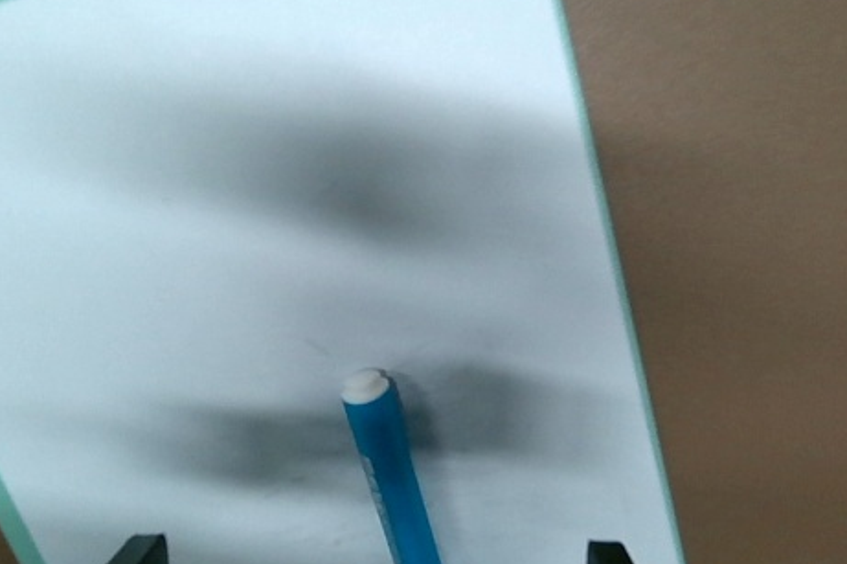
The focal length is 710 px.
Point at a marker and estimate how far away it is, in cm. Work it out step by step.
Pixel: (399, 537)
Opposite edges: (390, 549), (434, 536)
Apparent size = √((434 − 390)² + (549 − 536)²) = 46 px
Real size ≈ 1.5 cm
Distance from the camera = focal length × real size ÷ apparent size = 710 × 1.5 ÷ 46 = 23.2 cm
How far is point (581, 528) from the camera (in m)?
0.247
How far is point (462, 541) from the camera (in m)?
0.246
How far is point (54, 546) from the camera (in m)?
0.241
